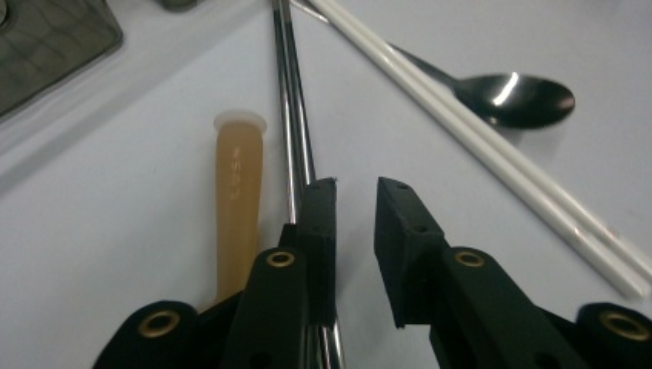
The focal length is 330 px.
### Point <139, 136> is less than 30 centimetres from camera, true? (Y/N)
Y.

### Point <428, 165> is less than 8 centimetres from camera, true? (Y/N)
N.

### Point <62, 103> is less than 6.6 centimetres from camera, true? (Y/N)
N.

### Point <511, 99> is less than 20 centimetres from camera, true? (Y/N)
Y.

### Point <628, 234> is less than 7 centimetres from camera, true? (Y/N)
N.

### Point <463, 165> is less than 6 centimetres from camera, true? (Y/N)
N.

